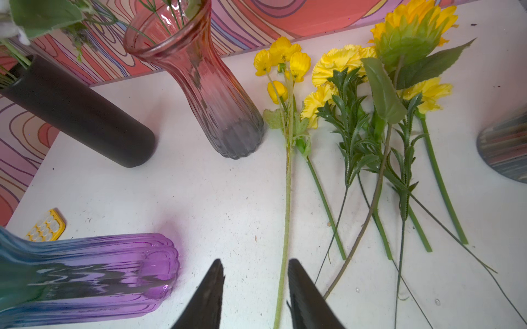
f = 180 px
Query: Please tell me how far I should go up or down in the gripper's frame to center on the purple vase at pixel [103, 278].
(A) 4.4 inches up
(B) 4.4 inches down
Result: (B) 4.4 inches down
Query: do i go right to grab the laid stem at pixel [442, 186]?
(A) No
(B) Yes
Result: (B) Yes
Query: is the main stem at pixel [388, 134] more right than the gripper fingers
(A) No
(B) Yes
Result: (B) Yes
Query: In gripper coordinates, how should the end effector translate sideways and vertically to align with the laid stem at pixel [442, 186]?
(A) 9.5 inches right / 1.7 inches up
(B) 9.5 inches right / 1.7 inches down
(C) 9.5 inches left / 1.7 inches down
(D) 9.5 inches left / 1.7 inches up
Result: (B) 9.5 inches right / 1.7 inches down
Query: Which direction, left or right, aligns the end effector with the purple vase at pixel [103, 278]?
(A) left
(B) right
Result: (A) left
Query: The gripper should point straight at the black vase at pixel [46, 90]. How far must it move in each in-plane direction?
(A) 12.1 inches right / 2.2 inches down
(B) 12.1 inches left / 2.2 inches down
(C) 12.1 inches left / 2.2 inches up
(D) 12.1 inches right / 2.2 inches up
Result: (C) 12.1 inches left / 2.2 inches up
